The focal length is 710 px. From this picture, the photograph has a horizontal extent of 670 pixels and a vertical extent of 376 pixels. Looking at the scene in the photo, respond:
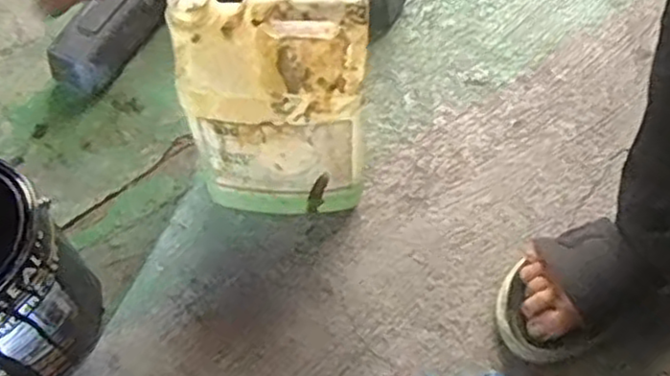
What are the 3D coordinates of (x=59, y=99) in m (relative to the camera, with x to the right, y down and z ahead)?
(-0.349, -0.112, 0.903)

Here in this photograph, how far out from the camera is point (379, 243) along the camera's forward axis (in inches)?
31.59

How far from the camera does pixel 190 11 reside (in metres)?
0.598

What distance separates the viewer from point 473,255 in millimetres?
794

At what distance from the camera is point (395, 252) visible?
2.614 feet

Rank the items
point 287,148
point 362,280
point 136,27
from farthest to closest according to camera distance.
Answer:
1. point 136,27
2. point 362,280
3. point 287,148

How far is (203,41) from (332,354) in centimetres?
34.1

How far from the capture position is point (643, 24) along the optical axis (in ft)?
3.241

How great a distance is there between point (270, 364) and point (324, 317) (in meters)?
0.076

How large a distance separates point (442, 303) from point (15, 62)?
0.629 metres

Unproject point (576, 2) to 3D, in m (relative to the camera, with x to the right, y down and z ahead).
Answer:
(0.340, -0.261, 1.005)

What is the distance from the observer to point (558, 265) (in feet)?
2.442

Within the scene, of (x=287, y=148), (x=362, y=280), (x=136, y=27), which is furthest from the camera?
(x=136, y=27)

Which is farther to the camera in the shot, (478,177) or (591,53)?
(591,53)

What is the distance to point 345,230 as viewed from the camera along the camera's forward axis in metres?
0.809

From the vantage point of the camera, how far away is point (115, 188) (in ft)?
2.749

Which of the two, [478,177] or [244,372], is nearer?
[244,372]

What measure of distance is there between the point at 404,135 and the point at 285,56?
0.273m

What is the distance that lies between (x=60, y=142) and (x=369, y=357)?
459 millimetres

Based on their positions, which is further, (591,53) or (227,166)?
(591,53)

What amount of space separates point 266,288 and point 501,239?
0.886ft

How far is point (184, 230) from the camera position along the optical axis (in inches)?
31.86

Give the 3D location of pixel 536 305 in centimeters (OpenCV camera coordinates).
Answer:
(20.9, 12.2, 73.3)
